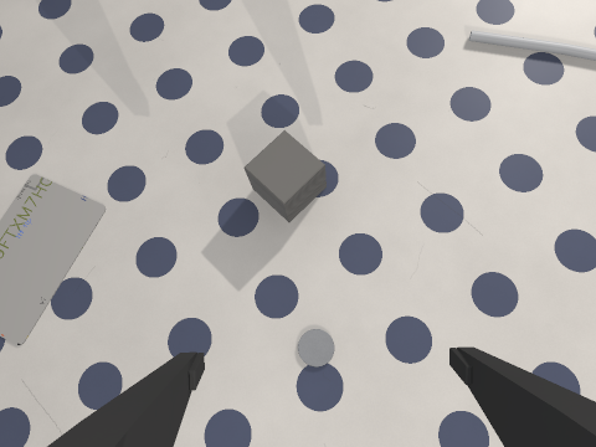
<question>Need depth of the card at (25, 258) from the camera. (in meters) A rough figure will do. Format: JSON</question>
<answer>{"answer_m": 0.27}</answer>
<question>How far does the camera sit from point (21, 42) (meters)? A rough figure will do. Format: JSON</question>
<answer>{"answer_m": 0.32}</answer>
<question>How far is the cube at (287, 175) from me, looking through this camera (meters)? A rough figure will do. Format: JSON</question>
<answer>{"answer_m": 0.24}</answer>
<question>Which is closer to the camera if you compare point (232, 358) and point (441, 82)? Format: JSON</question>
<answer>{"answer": "point (232, 358)"}</answer>
